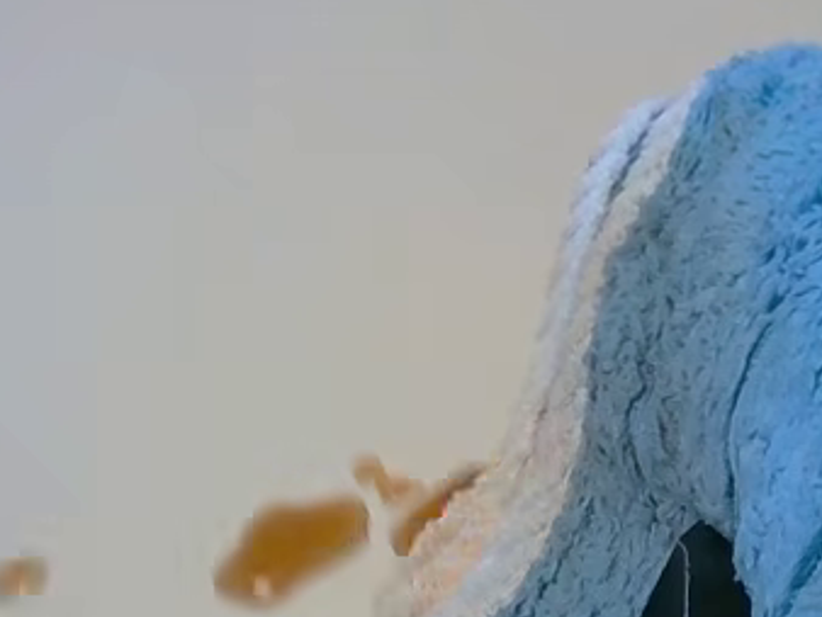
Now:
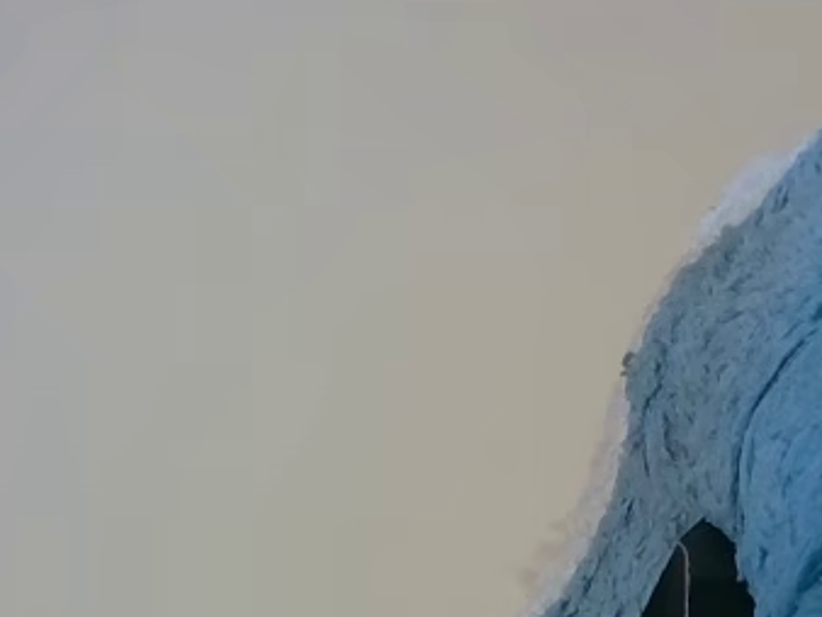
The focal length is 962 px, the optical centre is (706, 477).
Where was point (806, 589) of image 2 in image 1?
moved
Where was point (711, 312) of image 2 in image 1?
moved
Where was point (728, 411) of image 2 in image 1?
moved
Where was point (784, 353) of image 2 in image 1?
moved
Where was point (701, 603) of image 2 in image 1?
on the gripper
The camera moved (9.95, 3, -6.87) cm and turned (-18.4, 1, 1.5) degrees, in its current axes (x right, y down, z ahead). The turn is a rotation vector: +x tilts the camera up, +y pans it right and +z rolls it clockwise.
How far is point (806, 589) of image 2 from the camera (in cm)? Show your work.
In image 1: it moved, so can't triangulate
Estimated depth ≈ 9.1 cm
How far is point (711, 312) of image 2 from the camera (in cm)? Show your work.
In image 1: it moved, so can't triangulate
Estimated depth ≈ 11.7 cm
